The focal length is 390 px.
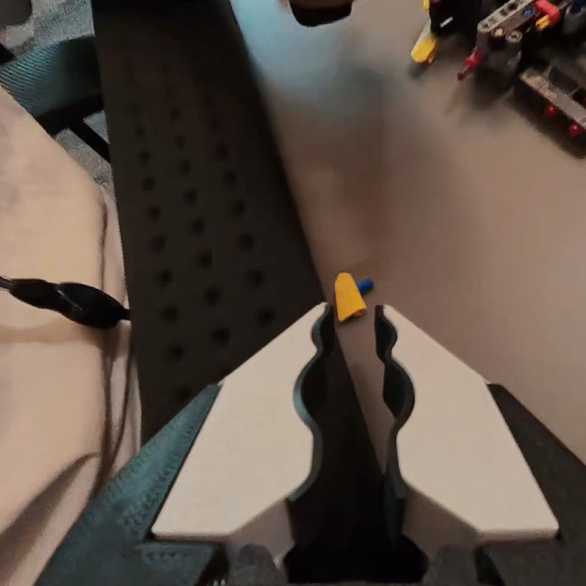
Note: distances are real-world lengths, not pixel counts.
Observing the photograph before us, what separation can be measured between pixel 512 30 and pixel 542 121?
0.044 m

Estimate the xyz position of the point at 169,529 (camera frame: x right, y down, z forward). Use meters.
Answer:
(-0.020, 0.039, 0.063)

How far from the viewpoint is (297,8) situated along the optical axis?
23.1 cm

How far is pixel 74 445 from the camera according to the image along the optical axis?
7.64 inches

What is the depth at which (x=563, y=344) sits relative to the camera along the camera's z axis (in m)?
0.148

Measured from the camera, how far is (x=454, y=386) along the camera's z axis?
86 mm

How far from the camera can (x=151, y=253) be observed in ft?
0.746

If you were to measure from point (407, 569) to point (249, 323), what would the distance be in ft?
0.403

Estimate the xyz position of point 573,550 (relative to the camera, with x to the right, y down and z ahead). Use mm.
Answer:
(43, 40, 48)

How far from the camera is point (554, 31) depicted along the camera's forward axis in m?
0.198

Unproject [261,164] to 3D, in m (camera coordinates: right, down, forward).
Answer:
(-0.013, -0.065, 0.230)

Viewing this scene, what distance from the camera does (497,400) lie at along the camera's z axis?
0.261ft

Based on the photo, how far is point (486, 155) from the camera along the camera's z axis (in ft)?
0.656

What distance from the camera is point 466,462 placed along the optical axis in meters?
0.066
